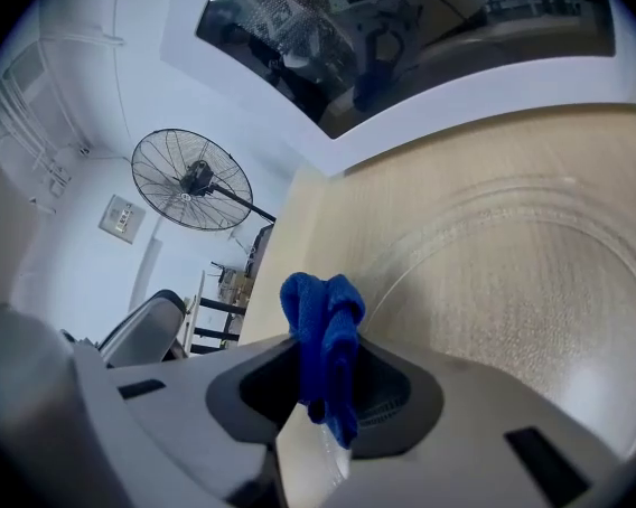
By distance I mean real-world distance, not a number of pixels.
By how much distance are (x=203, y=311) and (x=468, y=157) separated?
2.92 metres

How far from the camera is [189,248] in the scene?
2.10m

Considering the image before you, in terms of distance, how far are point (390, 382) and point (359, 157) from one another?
197 mm

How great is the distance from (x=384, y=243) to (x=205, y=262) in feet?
8.67

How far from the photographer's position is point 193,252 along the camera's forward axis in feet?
6.93

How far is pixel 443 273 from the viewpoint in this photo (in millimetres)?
89

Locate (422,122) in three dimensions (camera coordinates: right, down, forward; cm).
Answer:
(8.8, -11.3, 10.8)

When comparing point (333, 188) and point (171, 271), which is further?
point (171, 271)

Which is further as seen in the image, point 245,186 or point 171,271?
point 171,271

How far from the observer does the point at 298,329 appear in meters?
0.10

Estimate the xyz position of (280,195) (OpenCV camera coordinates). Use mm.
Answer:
(-400, -623, 1730)

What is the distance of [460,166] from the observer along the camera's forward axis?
10.1 centimetres

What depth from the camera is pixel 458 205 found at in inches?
3.73

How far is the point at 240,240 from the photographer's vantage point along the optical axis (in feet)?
7.93

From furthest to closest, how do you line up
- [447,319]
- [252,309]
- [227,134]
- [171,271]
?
[171,271], [227,134], [252,309], [447,319]

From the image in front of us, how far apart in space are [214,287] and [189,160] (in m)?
1.85

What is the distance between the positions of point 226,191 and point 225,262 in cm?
156.7

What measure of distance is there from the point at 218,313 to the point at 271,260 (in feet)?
8.54

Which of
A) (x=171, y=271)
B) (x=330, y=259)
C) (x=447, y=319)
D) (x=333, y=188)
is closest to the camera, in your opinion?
(x=447, y=319)

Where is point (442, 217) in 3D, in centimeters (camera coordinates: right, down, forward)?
(8.8, -2.6, 10.1)

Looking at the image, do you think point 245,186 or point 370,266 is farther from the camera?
point 245,186

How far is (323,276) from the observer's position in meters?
0.17

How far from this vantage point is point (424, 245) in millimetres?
105
